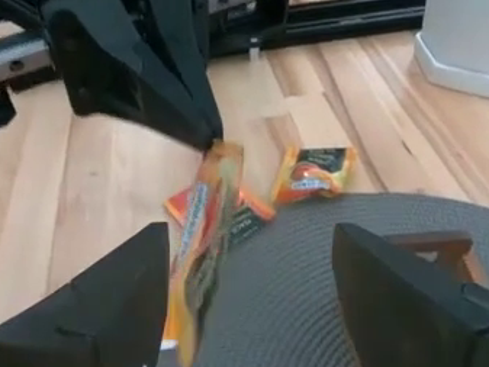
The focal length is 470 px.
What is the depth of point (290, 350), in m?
0.303
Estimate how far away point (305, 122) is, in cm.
47.1
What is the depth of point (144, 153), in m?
0.457
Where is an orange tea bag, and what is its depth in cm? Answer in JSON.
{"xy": [314, 173], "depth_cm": 40.2}
